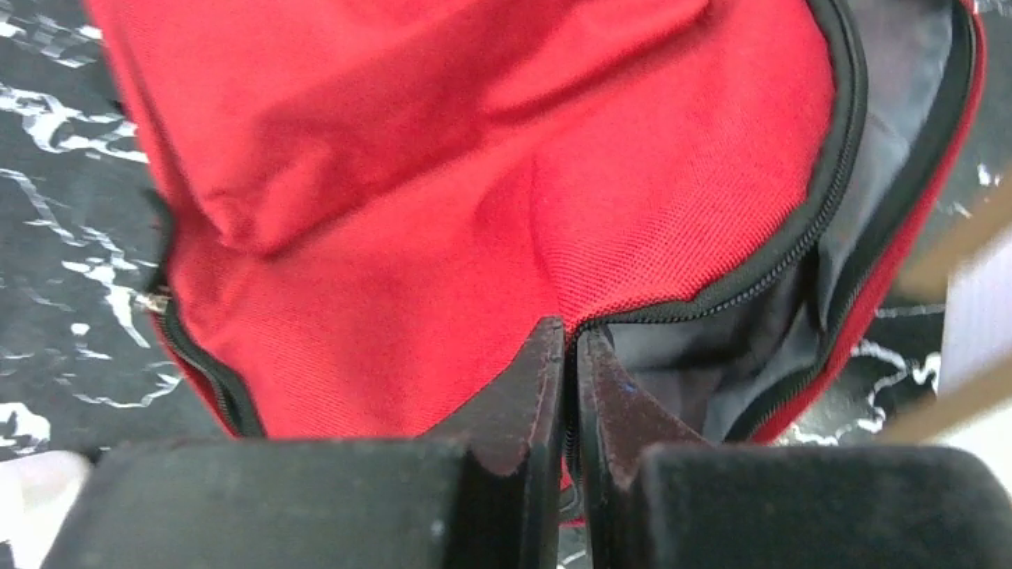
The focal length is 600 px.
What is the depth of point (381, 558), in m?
0.030
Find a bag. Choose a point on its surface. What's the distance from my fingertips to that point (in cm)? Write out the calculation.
Where the fingertips would meet: at (570, 334), depth ≈ 14.9 cm
Bag: at (605, 124), depth ≈ 19.3 cm
Forward = object depth − fingertip depth = 19.3 − 14.9 = 4.4 cm
Right of the fingertips ≈ 1.1 cm
Down from the fingertips ≈ -6.2 cm
Distance = √(forward² + right² + down²) = √(4.4² + 1.1² + (-6.2)²) = 7.7 cm
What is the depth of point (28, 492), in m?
0.266
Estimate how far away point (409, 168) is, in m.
0.244
